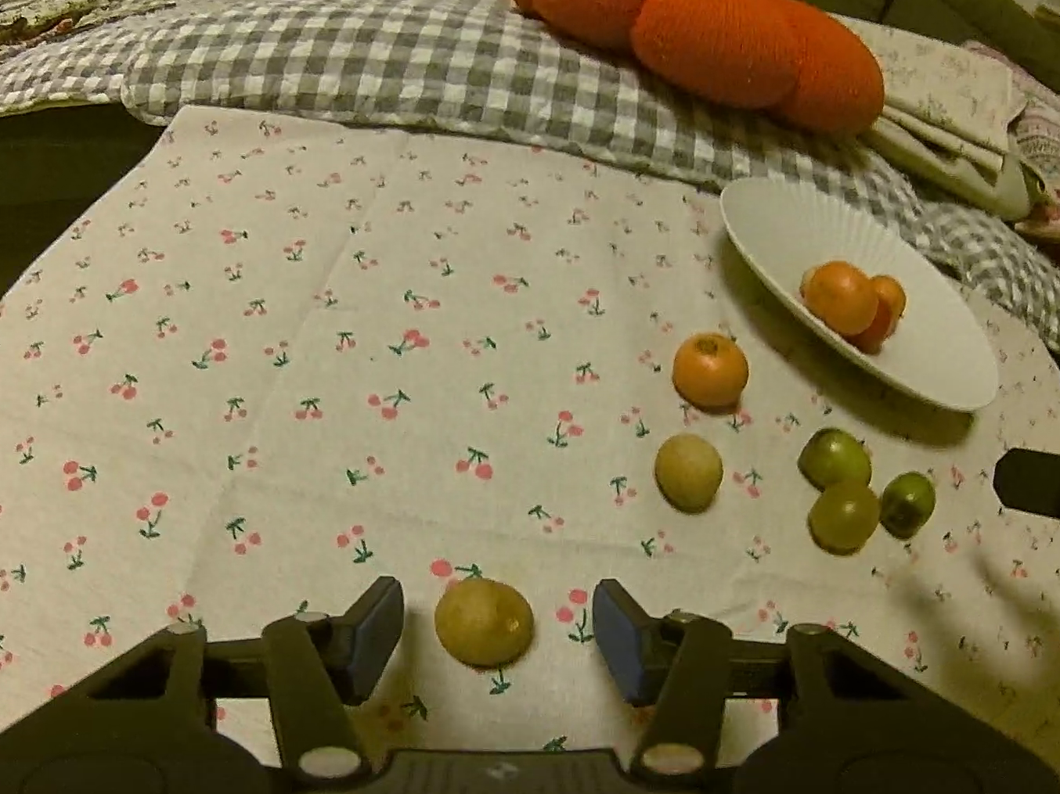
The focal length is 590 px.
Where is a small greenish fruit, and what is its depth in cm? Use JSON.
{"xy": [688, 466], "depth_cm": 20.7}
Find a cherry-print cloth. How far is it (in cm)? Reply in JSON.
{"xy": [314, 360], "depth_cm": 23.5}
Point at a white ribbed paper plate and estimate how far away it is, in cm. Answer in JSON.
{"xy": [784, 226], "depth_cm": 34.0}
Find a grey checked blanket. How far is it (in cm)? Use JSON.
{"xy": [414, 46], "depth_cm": 35.4}
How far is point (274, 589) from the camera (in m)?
0.18
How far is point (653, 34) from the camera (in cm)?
32.5
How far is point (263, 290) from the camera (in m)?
0.26
